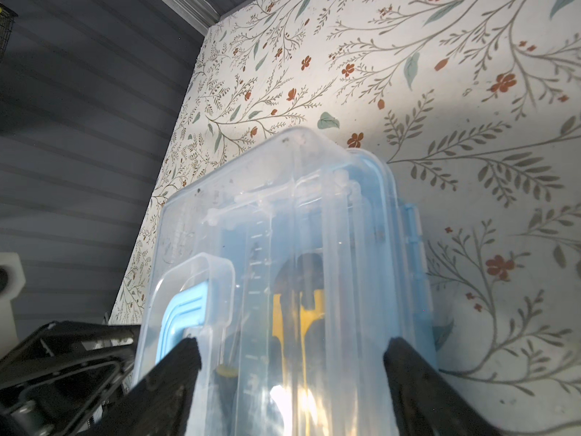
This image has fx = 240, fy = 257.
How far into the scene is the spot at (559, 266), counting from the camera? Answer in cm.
12.5
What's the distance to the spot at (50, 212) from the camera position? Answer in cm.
51.0
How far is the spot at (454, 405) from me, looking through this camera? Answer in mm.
61
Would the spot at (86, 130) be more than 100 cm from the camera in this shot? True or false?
False.
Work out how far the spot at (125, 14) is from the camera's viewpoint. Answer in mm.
510
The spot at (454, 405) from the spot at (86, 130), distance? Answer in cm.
68.4
